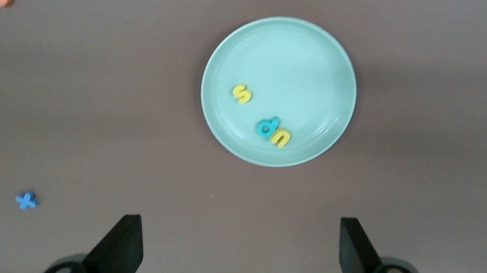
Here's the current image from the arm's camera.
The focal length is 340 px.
Input: my fingertips and the blue plate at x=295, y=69: how far apart in cm?
Output: 30
